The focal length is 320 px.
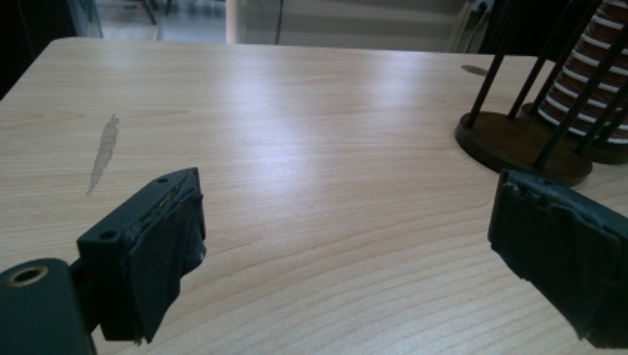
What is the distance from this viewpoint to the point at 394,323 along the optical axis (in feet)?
0.453

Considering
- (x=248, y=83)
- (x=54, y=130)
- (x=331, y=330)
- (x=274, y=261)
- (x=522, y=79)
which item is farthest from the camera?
(x=522, y=79)

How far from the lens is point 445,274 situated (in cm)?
16.3

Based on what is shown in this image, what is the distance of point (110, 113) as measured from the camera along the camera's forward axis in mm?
241

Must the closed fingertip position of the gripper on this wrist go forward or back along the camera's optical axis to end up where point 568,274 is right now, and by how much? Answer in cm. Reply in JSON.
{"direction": "back", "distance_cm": 4.5}

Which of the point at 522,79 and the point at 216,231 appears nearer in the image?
the point at 216,231

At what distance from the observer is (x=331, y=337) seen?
129 mm

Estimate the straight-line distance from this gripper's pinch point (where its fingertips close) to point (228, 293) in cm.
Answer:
6.8

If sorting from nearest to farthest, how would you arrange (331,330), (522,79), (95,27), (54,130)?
1. (331,330)
2. (54,130)
3. (522,79)
4. (95,27)

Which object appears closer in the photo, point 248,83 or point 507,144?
point 507,144

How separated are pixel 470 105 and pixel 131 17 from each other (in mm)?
3333

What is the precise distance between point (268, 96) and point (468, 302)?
235 mm

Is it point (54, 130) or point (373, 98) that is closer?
point (54, 130)

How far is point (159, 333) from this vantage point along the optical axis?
12.2cm

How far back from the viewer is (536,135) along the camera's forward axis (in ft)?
0.948

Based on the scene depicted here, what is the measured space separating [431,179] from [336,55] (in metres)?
0.280

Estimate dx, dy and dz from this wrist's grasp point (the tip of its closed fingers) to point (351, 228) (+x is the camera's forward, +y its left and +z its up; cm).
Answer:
(6.6, -1.1, -2.1)

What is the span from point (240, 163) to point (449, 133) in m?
0.195

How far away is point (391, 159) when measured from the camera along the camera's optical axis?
0.805 ft

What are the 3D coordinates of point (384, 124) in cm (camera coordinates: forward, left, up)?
(29.1, -6.4, 4.8)

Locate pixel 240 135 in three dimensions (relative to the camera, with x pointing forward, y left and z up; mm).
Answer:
(242, 55, 32)

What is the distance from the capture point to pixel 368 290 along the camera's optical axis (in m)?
0.149

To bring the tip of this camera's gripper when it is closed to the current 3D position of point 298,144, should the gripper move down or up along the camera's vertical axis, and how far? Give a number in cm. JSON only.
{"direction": "up", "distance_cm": 3.3}

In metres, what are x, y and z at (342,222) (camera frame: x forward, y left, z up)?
(0.183, -0.016, -0.026)

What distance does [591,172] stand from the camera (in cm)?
27.3

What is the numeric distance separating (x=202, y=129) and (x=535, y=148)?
272 mm

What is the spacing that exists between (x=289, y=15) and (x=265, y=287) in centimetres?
151.7
